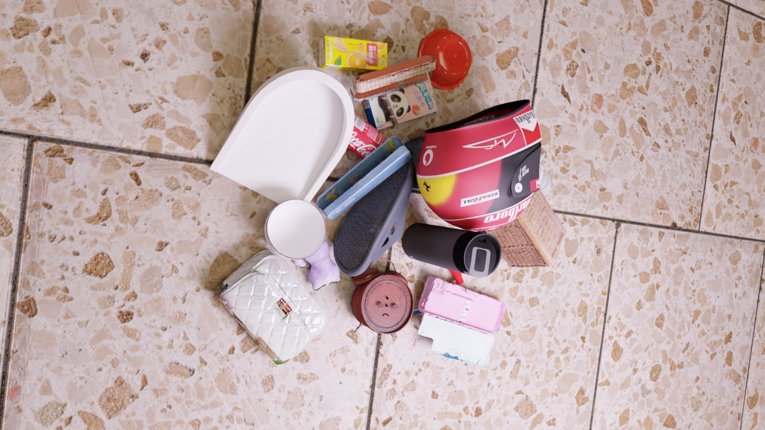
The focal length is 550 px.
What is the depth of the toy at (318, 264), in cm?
108.5
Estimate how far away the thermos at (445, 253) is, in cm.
109.2
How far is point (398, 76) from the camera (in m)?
1.07
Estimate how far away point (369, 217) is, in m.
1.07
